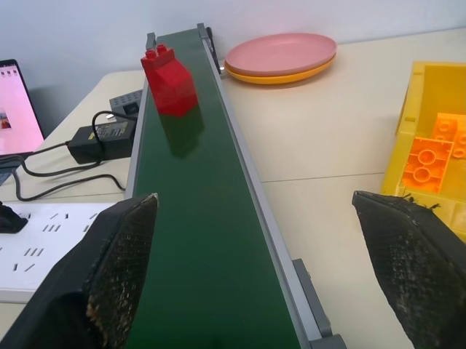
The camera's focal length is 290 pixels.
(1) After a quarter turn counterclockwise, is the red block located at (170, 80) above or below the white power strip? Answer in JSON.
Solution: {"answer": "above"}
(2) To blur out the white power strip for privacy, which half of the image should I blur, left or right? Answer in JSON.
Solution: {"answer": "left"}
(3) Compared with panning left, does panning the camera right carry more or less chance of the black adapter blocking the middle of the view? Answer in JSON.
Solution: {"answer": "less"}
(4) Which half of the picture would contain the black adapter, right or left, after a flip that keeps the top and bottom edges where they are? Answer in JSON.
Solution: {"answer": "right"}
